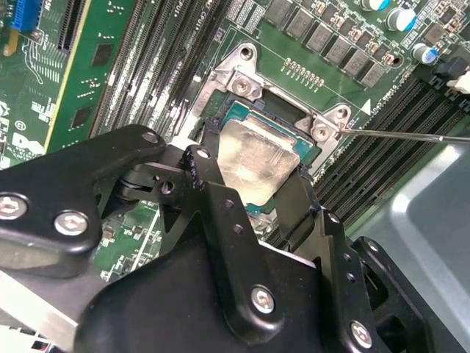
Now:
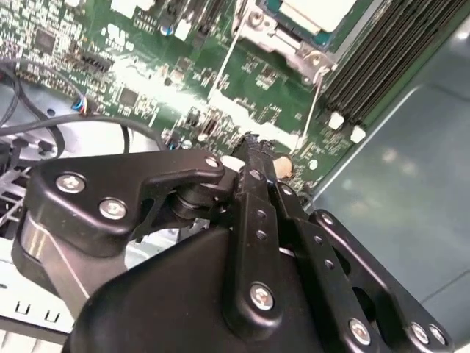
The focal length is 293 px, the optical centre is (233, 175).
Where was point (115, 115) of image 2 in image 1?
hidden
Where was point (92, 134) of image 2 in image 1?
hidden
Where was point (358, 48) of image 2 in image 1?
hidden
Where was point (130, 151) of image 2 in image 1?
hidden
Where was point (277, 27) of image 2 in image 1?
hidden
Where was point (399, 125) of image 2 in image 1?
hidden
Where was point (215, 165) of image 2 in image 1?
moved
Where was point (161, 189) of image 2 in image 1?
on the gripper
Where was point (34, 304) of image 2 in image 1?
out of view
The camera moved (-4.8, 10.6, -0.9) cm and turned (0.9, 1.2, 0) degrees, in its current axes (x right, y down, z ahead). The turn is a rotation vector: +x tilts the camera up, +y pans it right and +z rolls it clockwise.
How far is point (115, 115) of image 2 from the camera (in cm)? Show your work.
In image 1: hidden, so can't triangulate
Depth by eye ≈ 20.8 cm
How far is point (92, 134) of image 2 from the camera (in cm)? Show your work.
In image 1: hidden, so can't triangulate
Depth by eye ≈ 22.9 cm
